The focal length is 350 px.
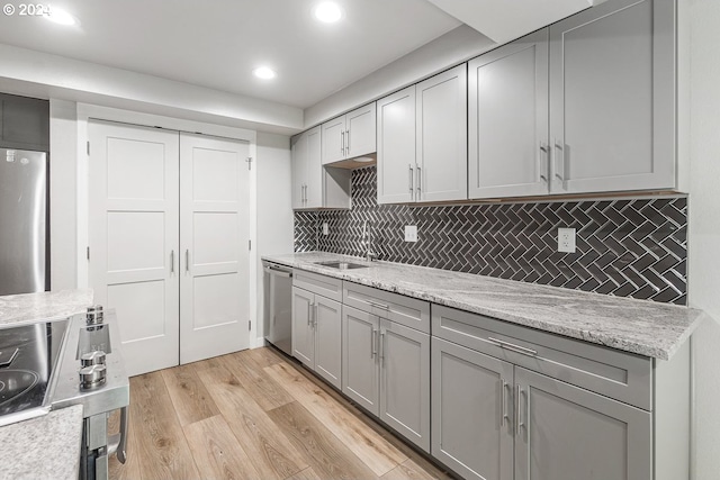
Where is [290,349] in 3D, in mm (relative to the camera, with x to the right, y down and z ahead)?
(-637, 1004, 3240)

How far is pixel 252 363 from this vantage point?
330 centimetres

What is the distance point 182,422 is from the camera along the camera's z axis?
234 cm

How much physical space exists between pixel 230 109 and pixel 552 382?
3141mm

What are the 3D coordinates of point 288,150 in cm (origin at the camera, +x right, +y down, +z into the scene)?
(-80, -100, 393)

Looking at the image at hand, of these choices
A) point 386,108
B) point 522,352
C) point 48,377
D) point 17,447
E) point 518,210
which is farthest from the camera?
point 386,108

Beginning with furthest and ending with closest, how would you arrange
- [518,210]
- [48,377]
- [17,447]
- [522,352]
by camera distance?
[518,210] → [522,352] → [48,377] → [17,447]

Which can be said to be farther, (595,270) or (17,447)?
(595,270)

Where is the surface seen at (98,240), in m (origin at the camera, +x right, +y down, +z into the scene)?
(-2.15, 0.00, 2.89)

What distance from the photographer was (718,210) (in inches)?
58.6

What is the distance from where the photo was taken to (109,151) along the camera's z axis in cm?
292

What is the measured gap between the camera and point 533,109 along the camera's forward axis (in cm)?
177

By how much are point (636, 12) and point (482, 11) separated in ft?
2.00

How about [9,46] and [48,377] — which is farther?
[9,46]

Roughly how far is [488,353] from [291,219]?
9.31 ft

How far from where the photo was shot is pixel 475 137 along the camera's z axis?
2.04 metres

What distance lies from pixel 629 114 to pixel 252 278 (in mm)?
3288

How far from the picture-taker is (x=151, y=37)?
2213mm

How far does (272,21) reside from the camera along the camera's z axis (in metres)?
2.04

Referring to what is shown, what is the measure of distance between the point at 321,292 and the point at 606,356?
1948 mm

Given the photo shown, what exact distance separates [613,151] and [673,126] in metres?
0.20

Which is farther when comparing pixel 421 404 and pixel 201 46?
pixel 201 46

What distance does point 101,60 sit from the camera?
8.23ft
